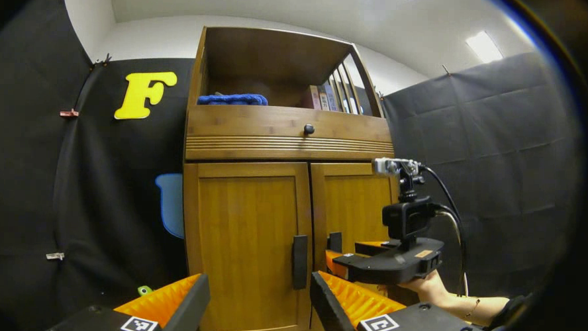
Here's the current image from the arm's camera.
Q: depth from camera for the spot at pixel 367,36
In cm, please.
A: 205.1 centimetres
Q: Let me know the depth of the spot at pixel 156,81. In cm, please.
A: 84.7 centimetres
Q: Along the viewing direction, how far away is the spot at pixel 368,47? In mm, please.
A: 2242 millimetres
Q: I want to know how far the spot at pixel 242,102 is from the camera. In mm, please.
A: 544 millimetres
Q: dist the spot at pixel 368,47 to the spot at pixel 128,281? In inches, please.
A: 131.1 inches
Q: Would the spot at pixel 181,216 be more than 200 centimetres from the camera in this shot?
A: nope
